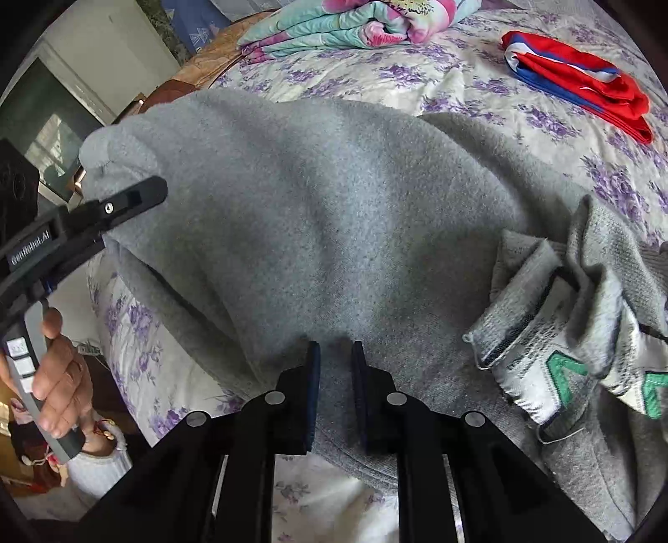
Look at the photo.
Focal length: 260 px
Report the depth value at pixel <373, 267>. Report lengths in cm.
12.2 cm.
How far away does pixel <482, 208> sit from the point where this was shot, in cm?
Pixel <482, 208> sits about 11.1 cm away.
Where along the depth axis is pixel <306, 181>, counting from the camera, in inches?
I'd estimate 5.1 in.
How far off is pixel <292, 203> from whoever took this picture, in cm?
Estimated at 12.8 cm.
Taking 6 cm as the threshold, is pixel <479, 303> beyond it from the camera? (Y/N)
Y
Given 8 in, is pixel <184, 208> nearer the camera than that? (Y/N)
Y
